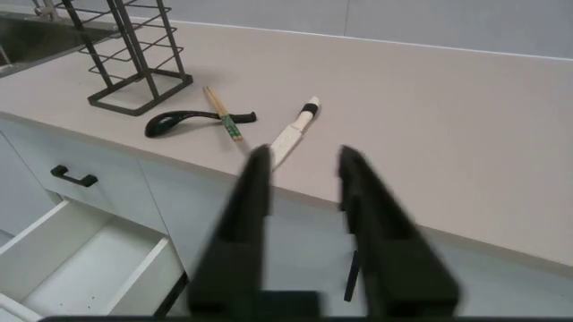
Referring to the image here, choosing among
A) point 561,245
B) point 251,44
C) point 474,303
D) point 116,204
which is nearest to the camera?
point 561,245

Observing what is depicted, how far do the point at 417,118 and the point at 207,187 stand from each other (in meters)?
0.34

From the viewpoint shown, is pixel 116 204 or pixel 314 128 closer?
pixel 314 128

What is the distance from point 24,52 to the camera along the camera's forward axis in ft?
3.47

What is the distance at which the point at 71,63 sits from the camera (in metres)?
0.66

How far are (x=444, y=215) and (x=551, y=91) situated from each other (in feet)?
1.46

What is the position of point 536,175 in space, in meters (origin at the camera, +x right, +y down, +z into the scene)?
(0.314, 0.016, 0.353)

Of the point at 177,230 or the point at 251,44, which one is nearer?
the point at 177,230

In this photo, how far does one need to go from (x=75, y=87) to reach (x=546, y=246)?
750 millimetres

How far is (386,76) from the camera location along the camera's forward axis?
588mm

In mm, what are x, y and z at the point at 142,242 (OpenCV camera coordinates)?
(-362, 208, 750)

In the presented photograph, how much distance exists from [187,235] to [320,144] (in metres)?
0.31

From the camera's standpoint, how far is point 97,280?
2.234 ft

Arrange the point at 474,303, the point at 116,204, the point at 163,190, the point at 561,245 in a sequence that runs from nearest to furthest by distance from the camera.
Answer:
the point at 561,245, the point at 474,303, the point at 163,190, the point at 116,204

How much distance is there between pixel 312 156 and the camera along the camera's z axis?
0.38m

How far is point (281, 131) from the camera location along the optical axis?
429 mm

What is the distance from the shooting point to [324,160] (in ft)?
1.23

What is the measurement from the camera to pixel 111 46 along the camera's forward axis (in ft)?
2.48

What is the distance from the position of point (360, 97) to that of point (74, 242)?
0.77m

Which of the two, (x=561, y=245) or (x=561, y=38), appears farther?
(x=561, y=38)

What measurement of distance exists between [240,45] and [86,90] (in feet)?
1.21

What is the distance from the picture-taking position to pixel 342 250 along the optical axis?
1.297 ft

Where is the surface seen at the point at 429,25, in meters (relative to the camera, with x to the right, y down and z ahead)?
(0.365, -0.342, 0.713)
